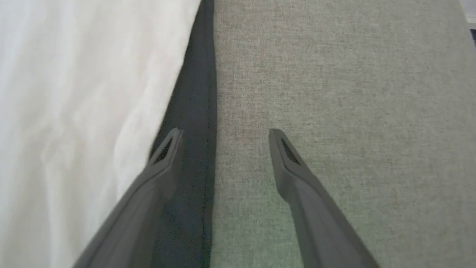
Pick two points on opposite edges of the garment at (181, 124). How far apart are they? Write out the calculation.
Physical size ≈ 2.7 cm
Endpoints: (161, 124), (216, 126)
Size in pixels = √((216 - 161)² + (126 - 124)²) = 55 px
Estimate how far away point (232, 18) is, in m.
0.13
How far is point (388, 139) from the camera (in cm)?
11.7
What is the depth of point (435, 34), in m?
0.15
